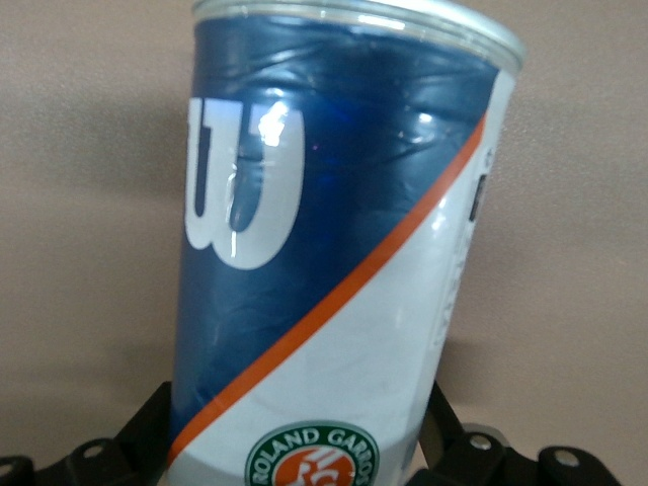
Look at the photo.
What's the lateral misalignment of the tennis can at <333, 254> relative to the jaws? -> 1.2 cm to the right.
